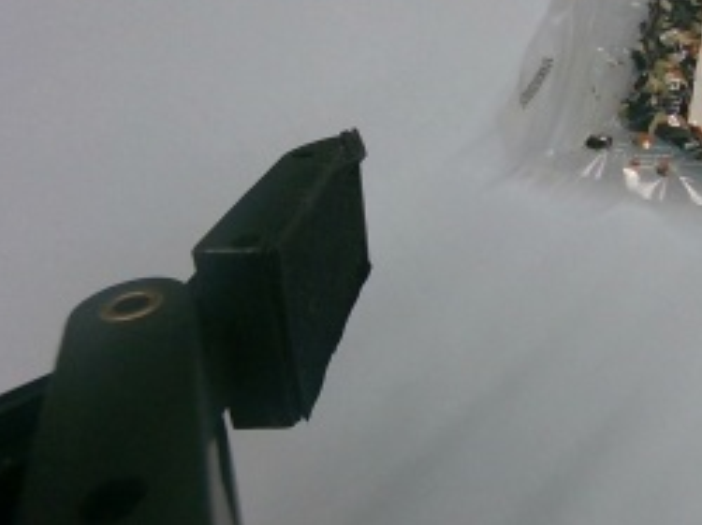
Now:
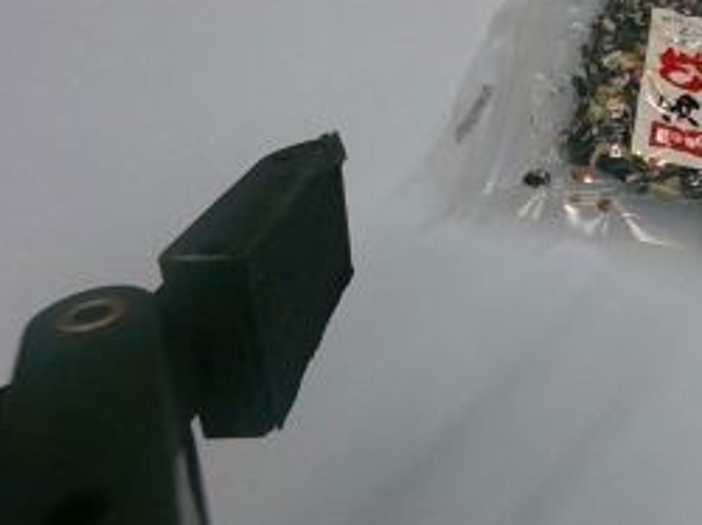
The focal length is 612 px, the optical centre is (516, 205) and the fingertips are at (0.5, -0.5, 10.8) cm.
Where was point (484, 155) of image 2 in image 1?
[546, 120]
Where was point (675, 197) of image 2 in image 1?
out of view
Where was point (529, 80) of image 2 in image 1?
[589, 52]
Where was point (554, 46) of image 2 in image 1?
[613, 22]
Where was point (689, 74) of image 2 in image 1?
out of view
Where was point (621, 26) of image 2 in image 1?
[678, 6]
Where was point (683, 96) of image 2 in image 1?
out of view
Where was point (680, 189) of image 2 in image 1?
out of view
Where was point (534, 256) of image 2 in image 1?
[593, 216]
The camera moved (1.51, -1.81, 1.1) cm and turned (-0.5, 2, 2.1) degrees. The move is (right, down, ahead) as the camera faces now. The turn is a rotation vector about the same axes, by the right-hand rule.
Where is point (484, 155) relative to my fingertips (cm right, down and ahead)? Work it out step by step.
Match in image 1: (546, 120)
Lens distortion: small
With the camera's turn undone = (546, 120) rotated by (0.5, -2, -2.1) degrees = (521, 114)
Shift in y = 114 − 155 = -41 px
Pixels from centre = 114 − 205 = -91 px
Depth = (focal length × move down − pixels from centre × move ahead) ÷ shift = (612 × (-1.81) − (-91) × 1.1) ÷ (-41) = (-1107.72 − (-100.1)) ÷ (-41) = -1007.62 ÷ (-41) = 24.6 cm
Right of the camera = (x − centre x) × depth ÷ focal length = (484 − 516) × 24.6 ÷ 612 = -1.3 cm
Down from the camera = (y − centre y) × depth ÷ focal length = (155 − 205) × 24.6 ÷ 612 = -2.0 cm
From the fingertips = (right, down, depth) − fingertips = (-1.3, -2.0, 24.6) − (0.5, -0.5, 10.8) = (-1.8, -1.5, 13.8) cm
Between the fingers? no
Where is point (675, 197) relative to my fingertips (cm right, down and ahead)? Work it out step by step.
Match in image 1: out of view, so can't triangulate
Depth by eye ≈ 23.0 cm
Right of the camera = (x − centre x) × depth ÷ focal length = (675 − 516) × 23.0 ÷ 612 = 6.0 cm
Down from the camera = (y − centre y) × depth ÷ focal length = (197 − 205) × 23.0 ÷ 612 = -0.3 cm
From the fingertips = (right, down, depth) − fingertips = (6.0, -0.3, 23.0) − (0.5, -0.5, 10.8) = (5.5, 0.2, 12.2) cm
Between the fingers? no
